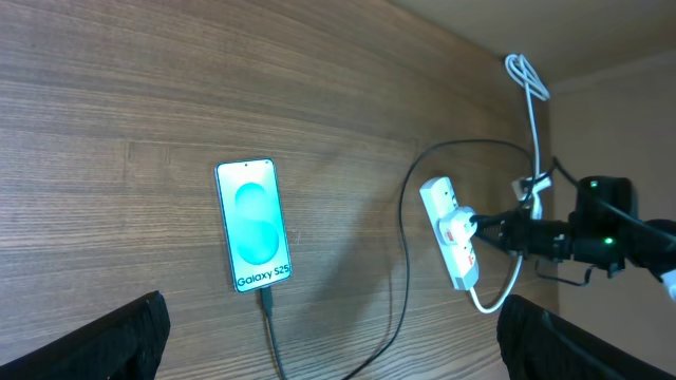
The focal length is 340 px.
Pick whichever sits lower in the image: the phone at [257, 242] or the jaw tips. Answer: In the image, the jaw tips appear lower than the phone at [257, 242].
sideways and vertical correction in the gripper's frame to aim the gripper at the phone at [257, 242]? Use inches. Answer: Move the gripper 3.6 inches to the left and 5.9 inches down.
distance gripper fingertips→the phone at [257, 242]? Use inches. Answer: Something like 12.0 inches.
